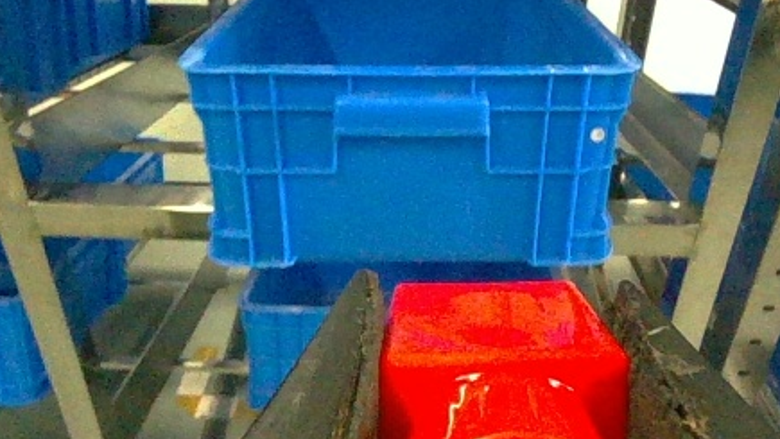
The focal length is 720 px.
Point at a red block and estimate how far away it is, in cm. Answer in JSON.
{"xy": [502, 418], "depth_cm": 7.4}
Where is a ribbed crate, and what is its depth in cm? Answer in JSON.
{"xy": [411, 120], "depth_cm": 49.2}
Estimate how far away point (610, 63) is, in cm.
54.6
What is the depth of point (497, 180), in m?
0.53
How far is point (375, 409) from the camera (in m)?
0.09
